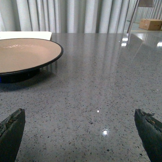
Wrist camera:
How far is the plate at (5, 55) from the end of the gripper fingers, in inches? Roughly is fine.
12 inches
